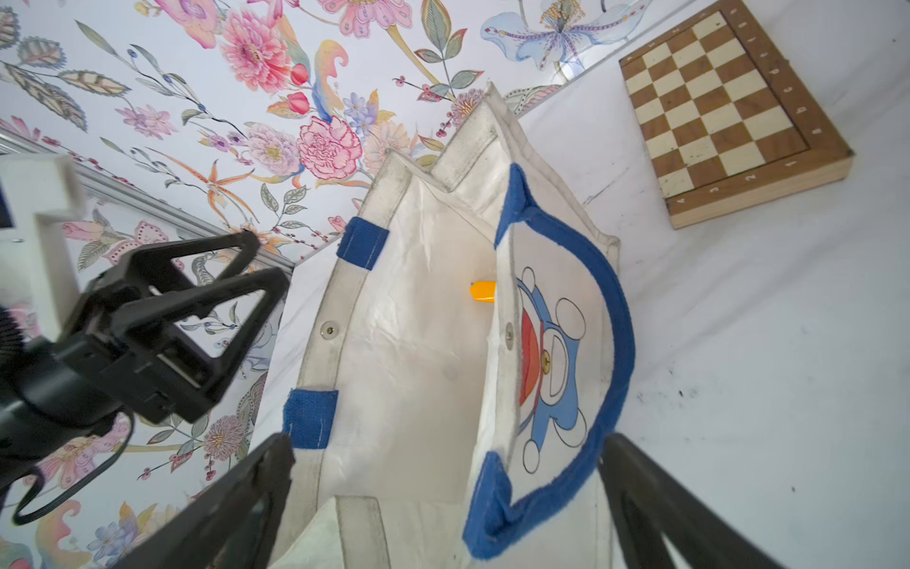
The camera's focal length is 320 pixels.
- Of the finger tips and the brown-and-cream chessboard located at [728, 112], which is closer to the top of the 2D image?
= the brown-and-cream chessboard located at [728, 112]
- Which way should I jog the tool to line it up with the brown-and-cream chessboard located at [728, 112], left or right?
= right
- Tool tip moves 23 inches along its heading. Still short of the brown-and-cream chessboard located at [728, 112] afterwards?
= no
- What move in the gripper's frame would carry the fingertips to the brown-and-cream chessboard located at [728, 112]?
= 10.9 inches to the right, 3.1 inches up, 11.2 inches forward
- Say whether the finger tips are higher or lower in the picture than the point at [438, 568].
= higher
